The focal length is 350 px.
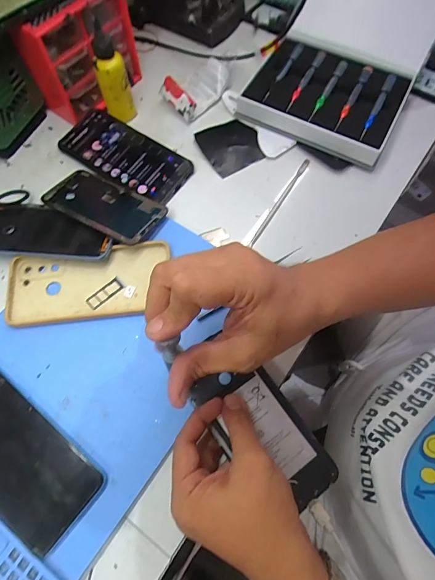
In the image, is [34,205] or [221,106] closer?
[34,205]

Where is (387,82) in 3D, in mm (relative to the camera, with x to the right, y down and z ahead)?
(215, -262, 443)

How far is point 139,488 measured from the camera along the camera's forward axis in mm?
303

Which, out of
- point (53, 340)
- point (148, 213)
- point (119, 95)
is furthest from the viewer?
point (119, 95)

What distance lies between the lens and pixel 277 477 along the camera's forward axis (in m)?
0.252

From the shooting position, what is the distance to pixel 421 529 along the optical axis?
25.1cm

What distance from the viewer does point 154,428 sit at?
0.320m

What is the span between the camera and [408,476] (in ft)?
0.928

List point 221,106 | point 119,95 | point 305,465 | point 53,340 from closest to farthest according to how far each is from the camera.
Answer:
1. point 305,465
2. point 53,340
3. point 119,95
4. point 221,106

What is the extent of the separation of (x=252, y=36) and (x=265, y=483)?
64.6cm

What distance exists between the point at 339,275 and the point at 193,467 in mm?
189

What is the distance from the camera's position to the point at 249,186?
0.441m

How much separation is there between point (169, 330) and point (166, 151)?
1.003ft

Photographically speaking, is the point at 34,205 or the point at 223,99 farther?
the point at 223,99

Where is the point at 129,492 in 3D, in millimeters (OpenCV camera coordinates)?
(-75, 173, 302)

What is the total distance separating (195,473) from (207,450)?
0.120ft

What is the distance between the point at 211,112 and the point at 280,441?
418mm

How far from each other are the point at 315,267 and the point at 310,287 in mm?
31

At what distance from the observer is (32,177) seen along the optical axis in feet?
1.446

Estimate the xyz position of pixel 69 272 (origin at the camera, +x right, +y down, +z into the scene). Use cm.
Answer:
(-16.0, -1.9, 38.1)

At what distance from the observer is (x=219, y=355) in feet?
0.796

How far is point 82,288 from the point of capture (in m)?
0.373

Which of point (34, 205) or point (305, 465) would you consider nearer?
point (305, 465)
